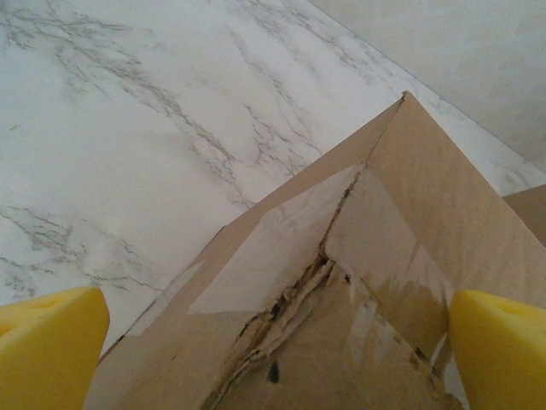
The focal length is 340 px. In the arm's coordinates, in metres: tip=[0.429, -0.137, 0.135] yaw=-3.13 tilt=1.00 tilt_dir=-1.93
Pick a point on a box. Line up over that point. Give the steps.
Box: at (313, 303)
Going straight down, the gripper lands at: (275, 307)
Error right in the picture ≈ -0.007 m (measured in the arm's xy plane; from this camera angle, the point appears right of the landing spot)
Error up in the picture ≈ -0.002 m
Picture right, in the arm's axes = (cos(yaw), sin(yaw)) = (cos(-3.13), sin(-3.13)) = (-1.000, -0.012)
Picture up, in the arm's axes = (-sin(yaw), cos(yaw)) = (0.012, -1.000)
Move = error right × picture right + error up × picture up = -0.007 × (-1.000, -0.012) + (-0.002) × (0.012, -1.000) = (0.007, 0.002) m
Goal = tip + move = (0.429, -0.137) + (0.007, 0.002) = (0.436, -0.135) m
Distance to move = √(0.007² + 0.002²) = 0.007 m
Lined up before the move (within 0.02 m)? 0.007 < 0.02, so yes
